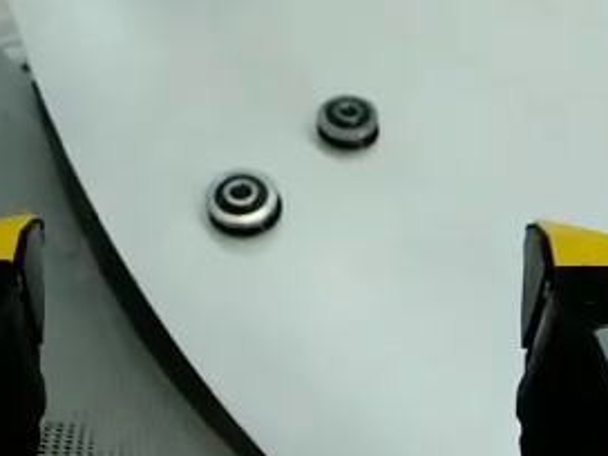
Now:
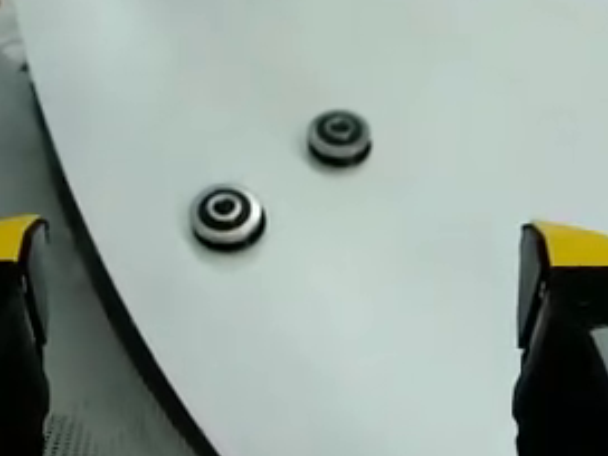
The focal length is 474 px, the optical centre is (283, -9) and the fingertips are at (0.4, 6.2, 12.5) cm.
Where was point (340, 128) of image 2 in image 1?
[349, 112]
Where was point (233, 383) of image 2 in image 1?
[259, 368]
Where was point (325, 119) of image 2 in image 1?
[333, 104]
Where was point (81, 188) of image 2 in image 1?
[90, 181]
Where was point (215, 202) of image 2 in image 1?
[231, 187]
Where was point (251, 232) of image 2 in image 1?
[267, 217]
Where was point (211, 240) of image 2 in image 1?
[228, 225]
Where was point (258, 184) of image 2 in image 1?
[271, 169]
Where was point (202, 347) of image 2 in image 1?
[225, 334]
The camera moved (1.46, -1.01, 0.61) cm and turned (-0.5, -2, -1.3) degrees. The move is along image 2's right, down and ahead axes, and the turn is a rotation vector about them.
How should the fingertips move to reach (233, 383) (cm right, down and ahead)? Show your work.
In image 1: (259, 368)
Lens distortion: too large to triangulate
Estimated depth ≈ 16.9 cm
Right of the camera ≈ -2.4 cm
Down from the camera ≈ 18.8 cm
From the fingertips = (right, down, depth) − fingertips = (-2.4, 18.8, 16.9) − (0.4, 6.2, 12.5) = (-2.8, 12.6, 4.4) cm
Is that point where the fingertips would close? no
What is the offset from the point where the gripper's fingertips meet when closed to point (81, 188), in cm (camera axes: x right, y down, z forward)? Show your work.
In image 1: (90, 181)
Lens distortion: too large to triangulate
Estimated depth ≈ 28.0 cm
Right of the camera ≈ -13.6 cm
Down from the camera ≈ 13.3 cm
From the fingertips = (right, down, depth) − fingertips = (-13.6, 13.3, 28.0) − (0.4, 6.2, 12.5) = (-14.0, 7.1, 15.5) cm
Is that point where the fingertips would close? no
